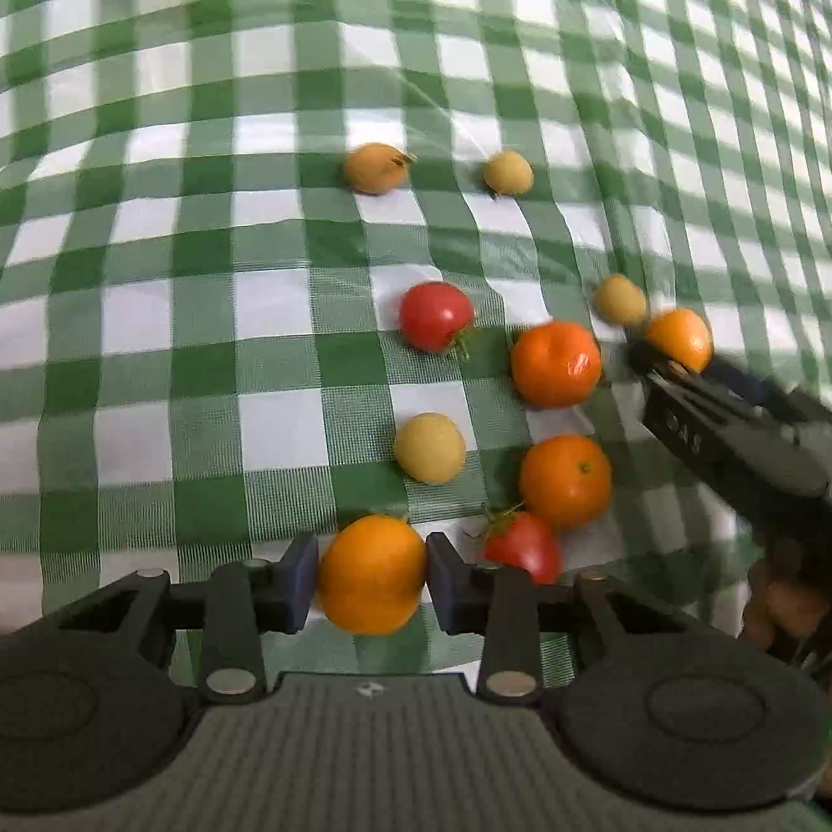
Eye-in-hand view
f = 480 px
Suppose the image is a map with north at the top. Is the orange fruit near x=374, y=564 north of the red tomato near x=438, y=310?
no
Tapping the green-and-white checked cloth near x=143, y=351 on its left edge sends it which way, toward the centre or away from the centre of the image?
toward the centre
In an upside-down mirrored copy of this picture, flipped only top to bottom, which half holds the part of the green-and-white checked cloth near x=143, y=351: right or left?
left
